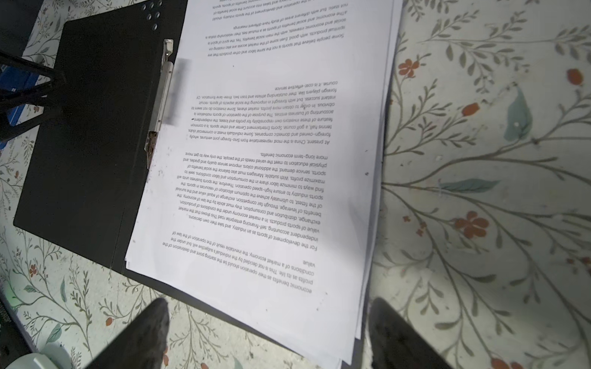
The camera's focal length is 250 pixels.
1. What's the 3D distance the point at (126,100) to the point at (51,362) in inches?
Taking depth into account, the point at (126,100) and the point at (51,362) are 11.3 inches apart.
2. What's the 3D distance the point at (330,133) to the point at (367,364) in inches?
Taking depth into account, the point at (330,133) and the point at (367,364) are 5.8 inches apart.
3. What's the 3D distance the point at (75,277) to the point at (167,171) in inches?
Taking depth into account, the point at (75,277) and the point at (167,171) are 6.9 inches apart.
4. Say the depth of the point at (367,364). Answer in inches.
From the viewpoint of this photo, the point at (367,364) is 6.9 inches away.
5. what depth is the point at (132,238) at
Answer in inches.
Relative to the camera, the point at (132,238) sits at a depth of 9.7 inches.
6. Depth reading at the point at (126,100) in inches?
The estimated depth of the point at (126,100) from the camera is 11.1 inches.
